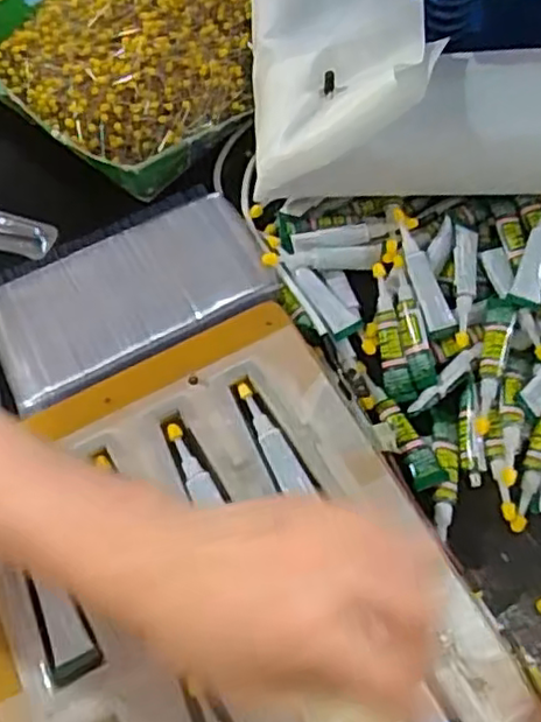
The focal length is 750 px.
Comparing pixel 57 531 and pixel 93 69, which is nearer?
pixel 57 531

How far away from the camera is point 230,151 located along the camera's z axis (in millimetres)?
523

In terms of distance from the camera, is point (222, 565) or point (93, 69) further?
point (93, 69)

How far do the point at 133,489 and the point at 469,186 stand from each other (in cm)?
28.4

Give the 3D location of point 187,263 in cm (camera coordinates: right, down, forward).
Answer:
(-5.4, -6.4, 48.4)

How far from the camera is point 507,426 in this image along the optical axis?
414 millimetres

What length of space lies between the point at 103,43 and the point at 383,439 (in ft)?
1.12

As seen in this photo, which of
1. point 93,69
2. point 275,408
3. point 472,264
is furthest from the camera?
point 93,69

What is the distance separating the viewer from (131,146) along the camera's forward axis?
50.7cm

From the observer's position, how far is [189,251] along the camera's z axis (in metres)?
0.48

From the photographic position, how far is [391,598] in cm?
28.6

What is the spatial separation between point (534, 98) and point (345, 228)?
0.14 meters

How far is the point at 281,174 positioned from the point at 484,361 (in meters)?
0.16

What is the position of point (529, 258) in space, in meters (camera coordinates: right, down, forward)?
(0.156, -0.062, 0.449)

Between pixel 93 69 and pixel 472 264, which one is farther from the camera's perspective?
pixel 93 69

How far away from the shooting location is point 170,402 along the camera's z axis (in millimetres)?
406

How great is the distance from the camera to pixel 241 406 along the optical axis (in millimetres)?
413

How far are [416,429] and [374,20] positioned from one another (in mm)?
249

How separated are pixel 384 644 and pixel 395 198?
29.7 cm

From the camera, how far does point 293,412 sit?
15.96 inches

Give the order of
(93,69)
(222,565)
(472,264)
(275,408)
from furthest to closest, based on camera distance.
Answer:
(93,69)
(472,264)
(275,408)
(222,565)

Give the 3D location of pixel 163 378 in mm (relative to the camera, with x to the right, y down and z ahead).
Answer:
(-58, 9, 413)

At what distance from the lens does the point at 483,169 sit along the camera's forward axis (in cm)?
45.5
